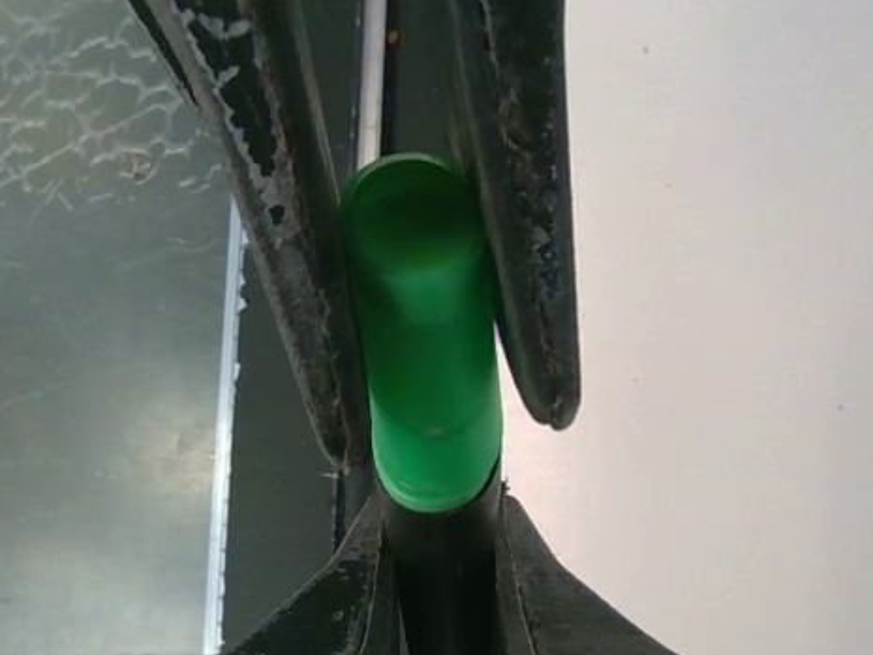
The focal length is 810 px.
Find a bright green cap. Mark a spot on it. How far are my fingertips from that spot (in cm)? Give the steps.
Where the fingertips would meet: at (448, 510), depth ≈ 14.9 cm
Bright green cap: at (408, 203), depth ≈ 8.6 cm
Forward = object depth − fingertip depth = 8.6 − 14.9 = -6.3 cm
Right of the fingertips ≈ -0.4 cm
Down from the fingertips ≈ -4.0 cm
Total distance = √(forward² + right² + down²) = √((-6.3)² + (-0.4)² + (-4.0)²) = 7.5 cm
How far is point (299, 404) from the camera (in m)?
0.367
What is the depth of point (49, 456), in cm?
42.2
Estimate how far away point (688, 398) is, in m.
0.307
